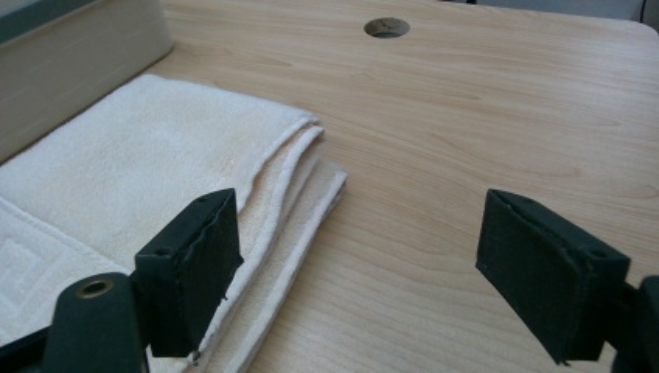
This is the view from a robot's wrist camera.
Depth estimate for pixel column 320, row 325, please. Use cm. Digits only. 16.6
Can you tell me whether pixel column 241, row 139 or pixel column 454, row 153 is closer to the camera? pixel column 241, row 139
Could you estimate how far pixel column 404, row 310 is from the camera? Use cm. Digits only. 16.8
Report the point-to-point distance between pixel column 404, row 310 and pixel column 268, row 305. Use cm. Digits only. 6.7
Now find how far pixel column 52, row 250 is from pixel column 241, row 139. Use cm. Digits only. 10.2
